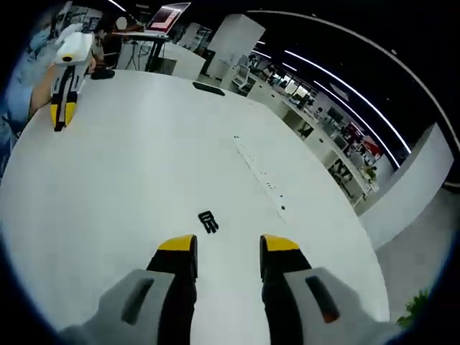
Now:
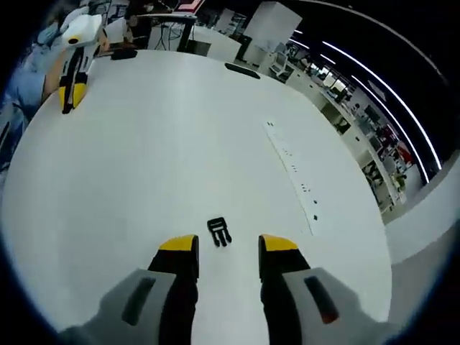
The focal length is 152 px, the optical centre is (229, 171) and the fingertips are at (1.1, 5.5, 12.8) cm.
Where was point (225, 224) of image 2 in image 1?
[212, 216]
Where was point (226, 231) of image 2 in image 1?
[214, 222]
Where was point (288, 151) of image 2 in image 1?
[254, 158]
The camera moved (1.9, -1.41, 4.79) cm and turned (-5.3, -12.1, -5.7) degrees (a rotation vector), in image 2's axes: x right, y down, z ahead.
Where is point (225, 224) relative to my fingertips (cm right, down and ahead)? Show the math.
In image 1: (212, 216)
Lens distortion: small
With the camera's turn undone = (212, 216) rotated by (5.3, 12.1, 5.7) degrees = (241, 201)
Shift in y = 201 − 224 = -23 px
Pixels from centre = 201 − 171 = 30 px
Depth = (focal length × move down − pixels from centre × move ahead) / shift = (152 × (-1.41) − 30 × 4.79) / (-23) = (-214.32 − 143.7) / (-23) = -358.02 / (-23) = 15.6 cm
Right of the camera ≈ -0.4 cm
Down from the camera ≈ 5.6 cm
From the fingertips = (right, down, depth) − fingertips = (-0.4, 5.6, 15.6) − (1.1, 5.5, 12.8) = (-1.5, 0.1, 2.8) cm
Is that point where the fingertips would close? no
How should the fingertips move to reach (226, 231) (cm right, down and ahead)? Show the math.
In image 1: (214, 222)
Lens distortion: too large to triangulate
Depth by eye ≈ 15.5 cm
Right of the camera ≈ -0.3 cm
Down from the camera ≈ 6.5 cm
From the fingertips = (right, down, depth) − fingertips = (-0.3, 6.5, 15.5) − (1.1, 5.5, 12.8) = (-1.4, 1.0, 2.7) cm
Is that point where the fingertips would close? no
